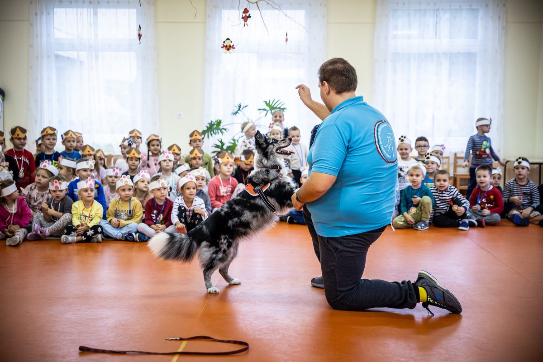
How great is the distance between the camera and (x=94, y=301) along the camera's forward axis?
11.0ft

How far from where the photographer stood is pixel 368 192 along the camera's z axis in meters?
2.88

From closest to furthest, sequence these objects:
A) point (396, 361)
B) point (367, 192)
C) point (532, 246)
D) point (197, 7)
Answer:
point (396, 361) → point (367, 192) → point (532, 246) → point (197, 7)

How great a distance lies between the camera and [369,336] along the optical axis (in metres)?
2.68

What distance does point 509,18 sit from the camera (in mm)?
9695

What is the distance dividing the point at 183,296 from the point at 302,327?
3.47 ft

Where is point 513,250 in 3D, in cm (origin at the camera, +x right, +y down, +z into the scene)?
(252, 73, 488)

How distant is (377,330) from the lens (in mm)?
2766

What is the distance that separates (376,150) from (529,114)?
8.62 m

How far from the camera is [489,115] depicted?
384 inches

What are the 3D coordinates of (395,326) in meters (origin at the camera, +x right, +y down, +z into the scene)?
(0.75, 0.88, 2.83)

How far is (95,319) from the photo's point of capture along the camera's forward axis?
9.80 feet

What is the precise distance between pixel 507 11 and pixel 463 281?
8045 mm

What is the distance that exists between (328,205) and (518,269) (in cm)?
226

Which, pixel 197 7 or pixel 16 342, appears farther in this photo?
pixel 197 7

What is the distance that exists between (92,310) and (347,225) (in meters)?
1.80

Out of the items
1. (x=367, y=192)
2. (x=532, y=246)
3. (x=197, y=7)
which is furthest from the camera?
(x=197, y=7)

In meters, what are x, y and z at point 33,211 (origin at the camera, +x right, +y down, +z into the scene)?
(-3.05, 0.39, 6.00)

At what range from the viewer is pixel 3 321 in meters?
2.95

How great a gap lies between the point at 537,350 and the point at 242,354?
5.19 ft

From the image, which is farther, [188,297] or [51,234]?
[51,234]

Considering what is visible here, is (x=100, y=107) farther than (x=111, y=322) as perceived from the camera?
Yes

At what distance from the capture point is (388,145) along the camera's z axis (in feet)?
9.61
